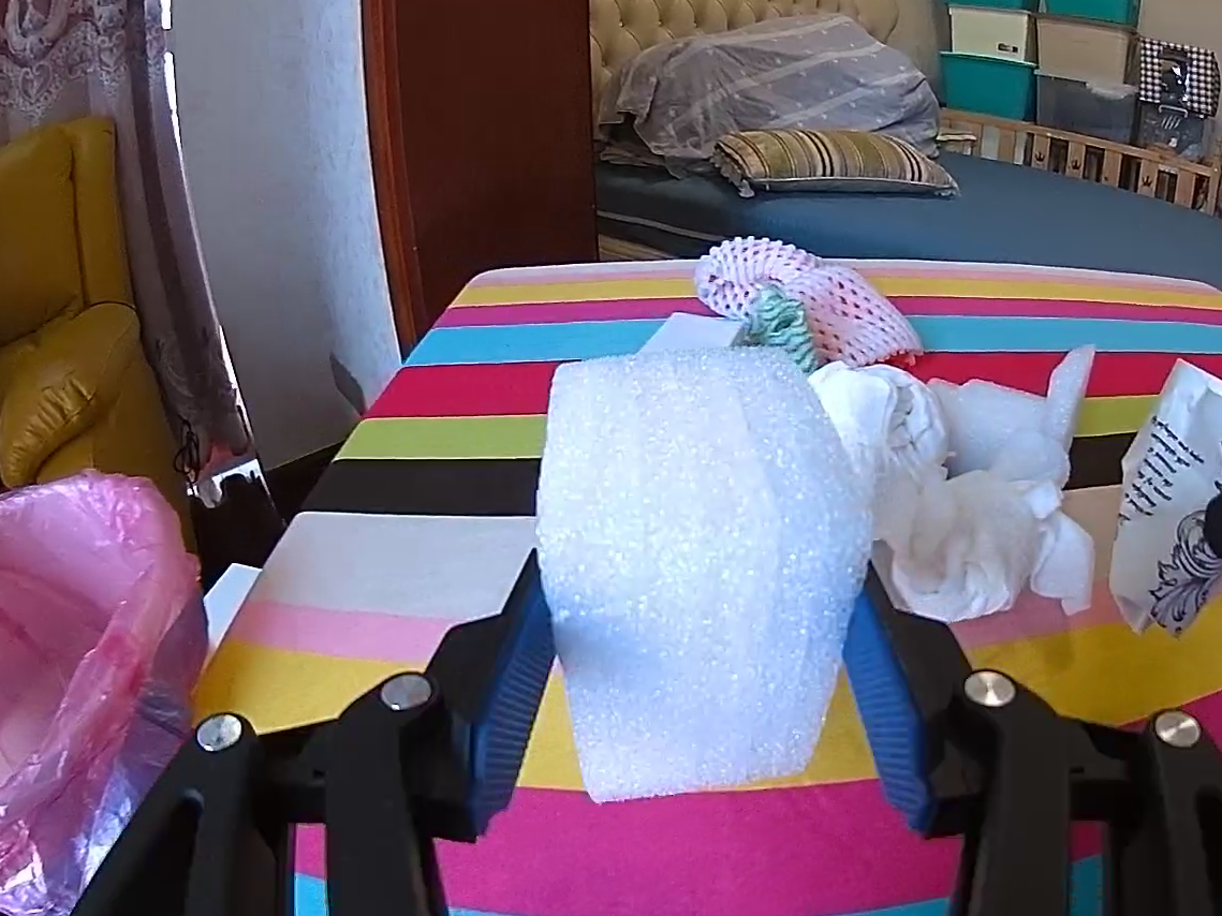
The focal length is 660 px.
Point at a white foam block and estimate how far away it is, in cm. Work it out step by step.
Pixel: (698, 507)
Edge pixels: (545, 587), (867, 547)
Size in the image = √((867 − 545)² + (587 − 547)²) = 324 px
Real size ≈ 5.1 cm
Depth = focal length × real size / size in the image = 660 × 5.1 / 324 = 10.4 cm
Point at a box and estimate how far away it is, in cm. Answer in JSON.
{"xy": [1074, 105], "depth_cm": 276.3}
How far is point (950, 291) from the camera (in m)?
0.52
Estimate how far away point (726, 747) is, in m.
0.12
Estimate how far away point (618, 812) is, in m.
0.17
